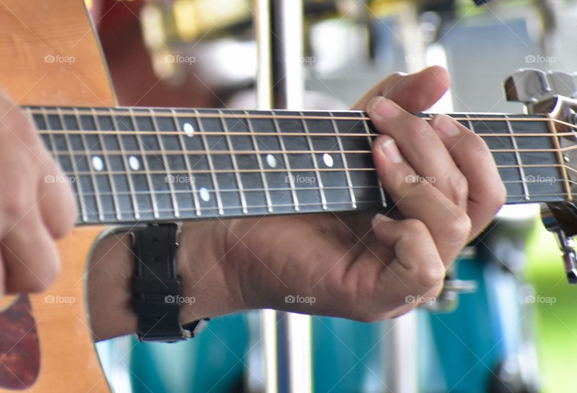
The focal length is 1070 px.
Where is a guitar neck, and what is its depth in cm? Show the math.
Position in the image: (259, 161)
Endpoints: (61, 161), (562, 161)
Size in pixels = 562 − 61 = 501 px
Actual size ≈ 24.1 cm
Depth = focal length × actual size / size in pixels = 1070 × 24.1 / 501 = 51.5 cm
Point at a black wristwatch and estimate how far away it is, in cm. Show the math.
Position in the image: (159, 285)
Endpoints: (151, 224), (166, 342)
Size in pixels = √((166 − 151)² + (342 − 224)²) = 119 px
Actual size ≈ 6.6 cm
Depth = focal length × actual size / size in pixels = 1070 × 6.6 / 119 = 59.3 cm
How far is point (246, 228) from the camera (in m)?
0.595
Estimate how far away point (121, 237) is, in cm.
59.5
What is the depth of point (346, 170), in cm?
54.2
